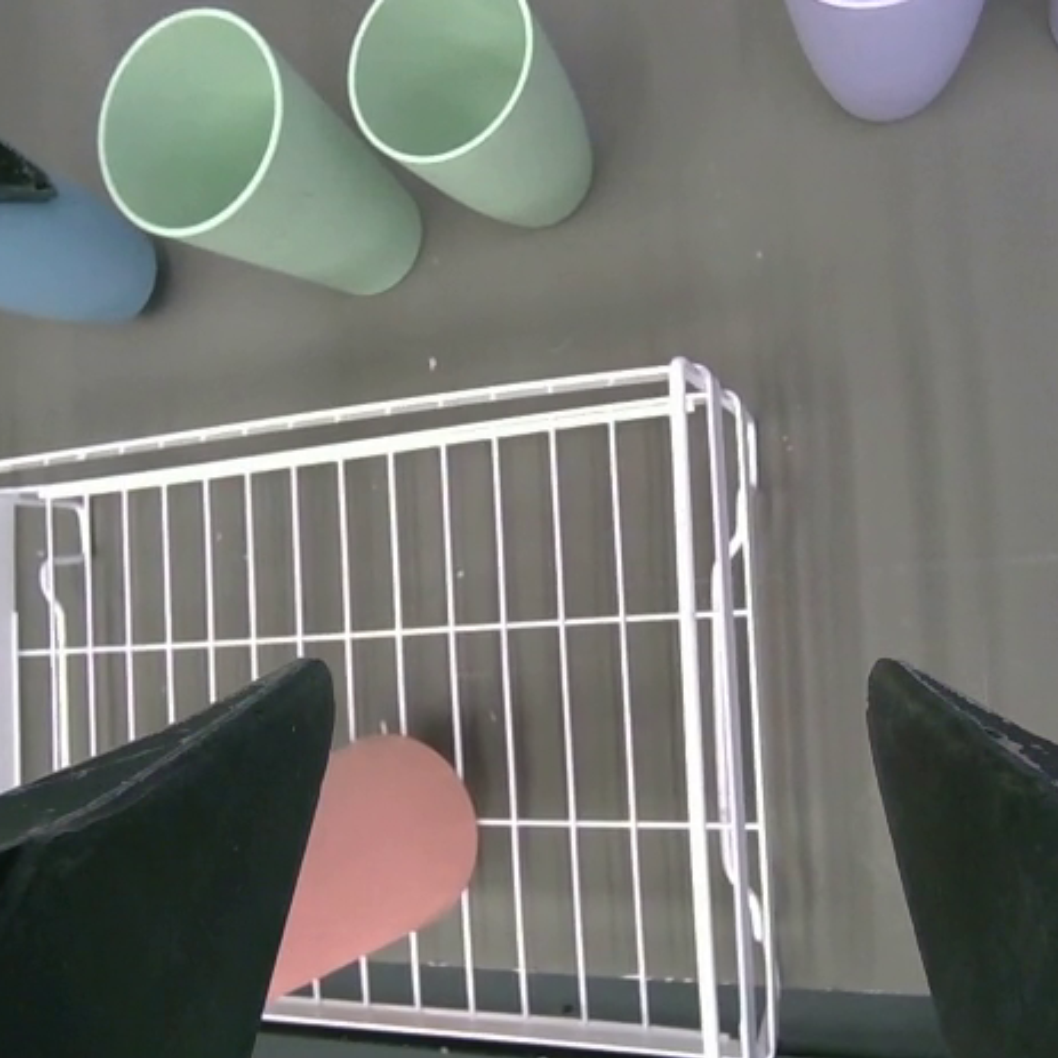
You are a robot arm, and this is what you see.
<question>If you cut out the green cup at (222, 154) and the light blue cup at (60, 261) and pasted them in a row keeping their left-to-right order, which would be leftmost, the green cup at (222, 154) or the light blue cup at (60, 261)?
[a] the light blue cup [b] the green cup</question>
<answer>[a] the light blue cup</answer>
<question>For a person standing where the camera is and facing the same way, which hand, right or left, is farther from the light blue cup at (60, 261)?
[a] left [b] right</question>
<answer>[b] right</answer>
